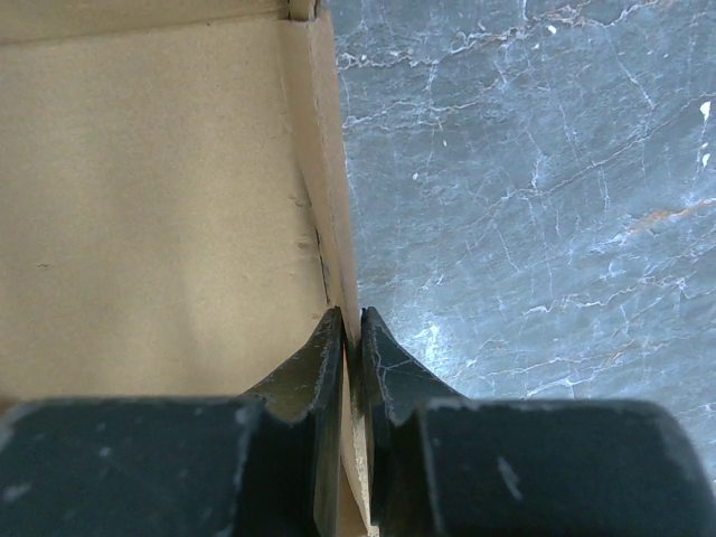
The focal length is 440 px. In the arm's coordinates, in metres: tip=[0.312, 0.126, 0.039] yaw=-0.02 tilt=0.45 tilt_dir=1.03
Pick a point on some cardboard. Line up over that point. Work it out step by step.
Cardboard: at (170, 189)
Going straight down, the gripper lands at: (338, 284)
Offset right in the picture ≈ -0.055 m
Offset up in the picture ≈ 0.040 m
Picture right, in the arm's axes = (cos(yaw), sin(yaw)) = (cos(-0.02), sin(-0.02)) = (1.000, -0.020)
Picture up, in the arm's axes = (-sin(yaw), cos(yaw)) = (0.020, 1.000)
Move = offset right × picture right + offset up × picture up = -0.055 × (1.000, -0.020) + 0.040 × (0.020, 1.000) = (-0.054, 0.041) m
Goal = tip + move = (0.312, 0.126) + (-0.054, 0.041) = (0.258, 0.167) m
Distance to move = √((-0.054)² + 0.041²) = 0.068 m
Lined up to begin with (within 0.02 m)? 0.068 ≥ 0.02, so no
